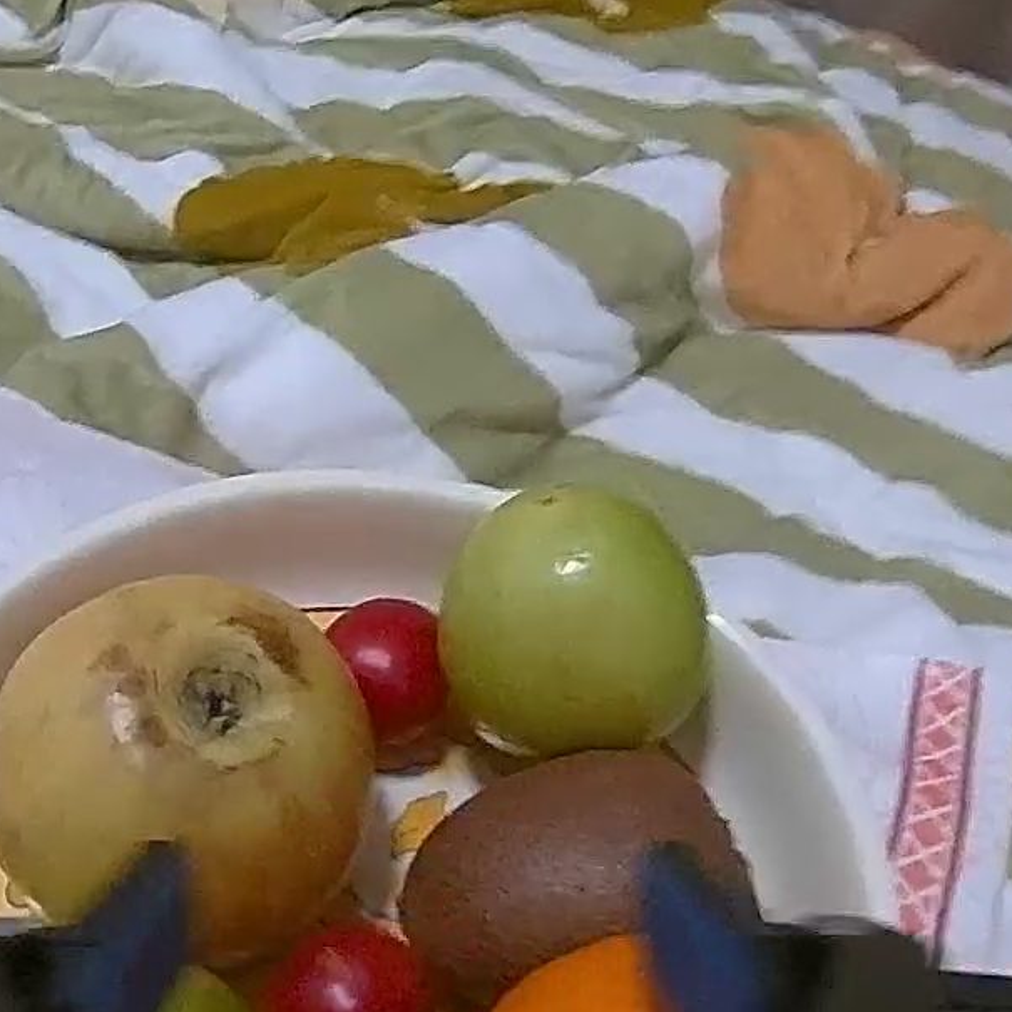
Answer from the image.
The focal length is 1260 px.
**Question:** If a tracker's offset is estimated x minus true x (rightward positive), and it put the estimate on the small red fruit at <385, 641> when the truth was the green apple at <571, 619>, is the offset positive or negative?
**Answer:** negative

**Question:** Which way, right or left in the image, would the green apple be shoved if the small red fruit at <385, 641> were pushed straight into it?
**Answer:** right

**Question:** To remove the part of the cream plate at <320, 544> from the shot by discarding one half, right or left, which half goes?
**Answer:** left

